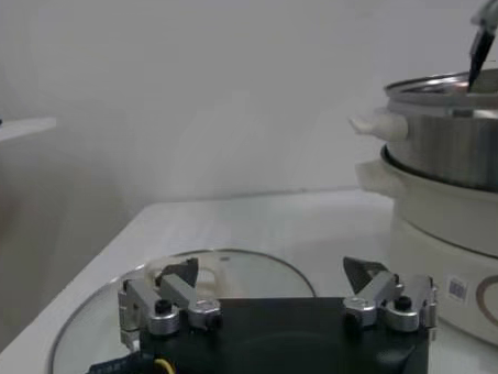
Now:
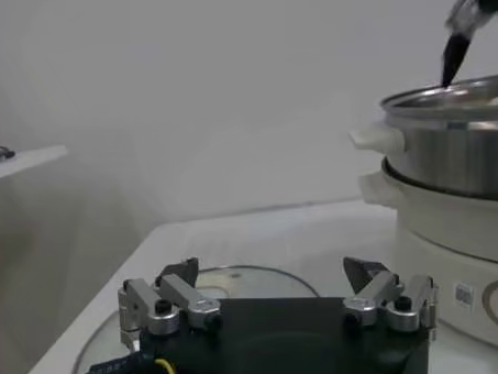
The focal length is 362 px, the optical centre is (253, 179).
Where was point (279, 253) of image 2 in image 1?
[270, 238]
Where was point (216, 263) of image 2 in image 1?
[205, 245]
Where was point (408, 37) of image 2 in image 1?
[414, 25]
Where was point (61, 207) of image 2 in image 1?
[49, 181]
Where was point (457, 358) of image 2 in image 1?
[445, 351]
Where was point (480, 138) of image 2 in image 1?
[487, 127]
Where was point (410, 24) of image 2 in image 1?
[417, 11]
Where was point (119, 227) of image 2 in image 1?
[108, 204]
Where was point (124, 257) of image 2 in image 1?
[112, 235]
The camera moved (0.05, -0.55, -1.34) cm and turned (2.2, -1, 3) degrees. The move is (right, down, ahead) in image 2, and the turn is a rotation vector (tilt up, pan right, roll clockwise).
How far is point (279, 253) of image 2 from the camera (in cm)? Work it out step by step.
In image 1: (270, 238)
Lens distortion: small
With the camera's turn undone = (270, 238) rotated by (-2.2, 1, -3) degrees = (280, 251)
Disparity in y = 251 − 253 = -2 px, too small to triangulate
Depth ≈ 57.4 cm
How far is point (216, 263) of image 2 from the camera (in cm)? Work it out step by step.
In image 1: (205, 245)
Lens distortion: small
With the camera's turn undone = (205, 245) rotated by (-2.2, 1, -3) degrees = (215, 262)
Disparity in x = 215 − 216 = -1 px, too small to triangulate
Depth ≈ 57.4 cm
